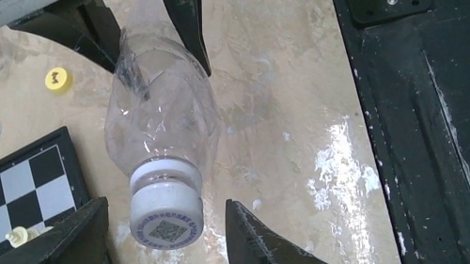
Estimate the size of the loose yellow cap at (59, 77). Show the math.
Actual size ≈ 3.0 cm
Opposite edges: (50, 90), (66, 69)
Apparent size = √((66 - 50)² + (90 - 69)²) = 26 px
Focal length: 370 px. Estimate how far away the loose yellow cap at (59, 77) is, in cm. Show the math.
Distance from the camera = focal length · actual size / apparent size = 370 · 3.0 / 26 = 42.7 cm
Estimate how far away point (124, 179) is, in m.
0.374
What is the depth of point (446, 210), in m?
0.293
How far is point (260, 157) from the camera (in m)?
0.347
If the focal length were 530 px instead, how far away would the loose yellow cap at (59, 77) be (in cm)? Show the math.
Distance from the camera = focal length · actual size / apparent size = 530 · 3.0 / 26 = 61.2 cm
